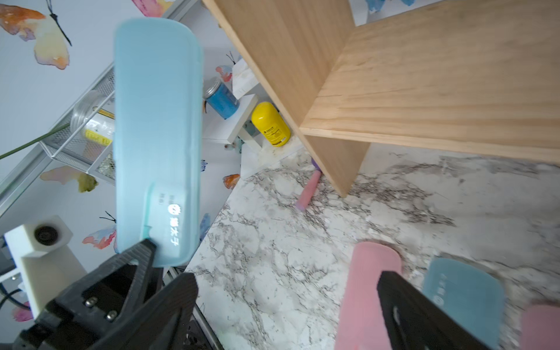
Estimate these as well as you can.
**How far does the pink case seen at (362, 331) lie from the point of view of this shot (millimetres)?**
299 millimetres, roughly.

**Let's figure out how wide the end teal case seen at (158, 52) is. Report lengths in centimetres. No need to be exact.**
Something like 8 centimetres.

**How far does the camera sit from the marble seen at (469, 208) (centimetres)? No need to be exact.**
30 centimetres, roughly.

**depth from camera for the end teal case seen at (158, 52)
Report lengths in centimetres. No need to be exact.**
I'd estimate 17 centimetres.

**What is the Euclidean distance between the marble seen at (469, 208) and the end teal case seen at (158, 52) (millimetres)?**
Straight line: 448 millimetres.

